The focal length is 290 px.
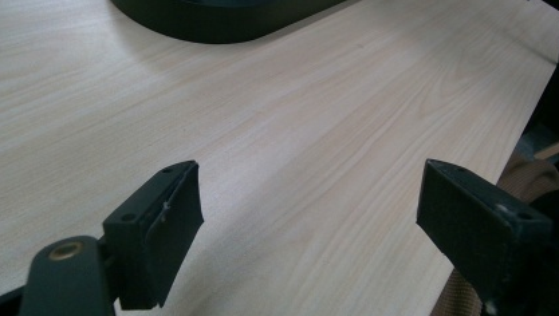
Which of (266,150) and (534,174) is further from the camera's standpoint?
(534,174)

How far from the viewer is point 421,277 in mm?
156

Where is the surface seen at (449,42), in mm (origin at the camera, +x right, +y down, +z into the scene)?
(177, -121, 299)

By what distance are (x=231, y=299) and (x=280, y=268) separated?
0.03 m

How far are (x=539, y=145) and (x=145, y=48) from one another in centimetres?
166.2

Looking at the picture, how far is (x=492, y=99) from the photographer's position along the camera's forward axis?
26.4 centimetres

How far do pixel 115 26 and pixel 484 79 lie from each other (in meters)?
0.32

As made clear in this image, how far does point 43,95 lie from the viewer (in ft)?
0.52

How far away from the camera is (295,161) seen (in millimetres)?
176

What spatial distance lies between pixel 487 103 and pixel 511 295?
24.9 cm

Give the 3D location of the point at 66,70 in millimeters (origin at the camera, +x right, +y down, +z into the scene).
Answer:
(-124, -51, 169)

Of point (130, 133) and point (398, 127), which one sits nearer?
point (130, 133)

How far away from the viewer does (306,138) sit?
187 mm

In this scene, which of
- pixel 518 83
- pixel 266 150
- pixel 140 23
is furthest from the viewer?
pixel 518 83

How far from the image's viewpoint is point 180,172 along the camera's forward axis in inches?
3.53

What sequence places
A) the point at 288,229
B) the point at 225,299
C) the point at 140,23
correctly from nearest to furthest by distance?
the point at 225,299 → the point at 288,229 → the point at 140,23

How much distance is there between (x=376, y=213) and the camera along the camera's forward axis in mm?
171

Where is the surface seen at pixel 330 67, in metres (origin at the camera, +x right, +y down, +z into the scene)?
(0.040, -0.072, 0.230)

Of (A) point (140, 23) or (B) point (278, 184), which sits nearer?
(B) point (278, 184)

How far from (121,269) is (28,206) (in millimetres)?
97

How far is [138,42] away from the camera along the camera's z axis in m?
0.19

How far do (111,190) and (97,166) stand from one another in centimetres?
1.6

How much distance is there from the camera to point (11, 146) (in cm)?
14.0
